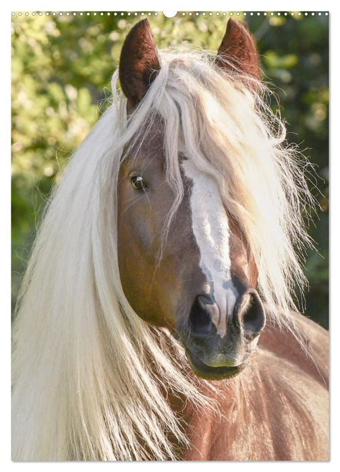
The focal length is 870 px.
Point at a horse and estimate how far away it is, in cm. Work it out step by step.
Pixel: (174, 275)
Opposite edges: (150, 457), (231, 19)
Size in the image = √((231 - 150)² + (457 - 19)²) = 445 px
Physical size ≈ 90.0 cm
Depth = focal length · physical size / size in the image = 870 · 90.0 / 445 = 176.0 cm
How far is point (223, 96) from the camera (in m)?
1.718
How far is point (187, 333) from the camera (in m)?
1.580
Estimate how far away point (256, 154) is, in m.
1.710
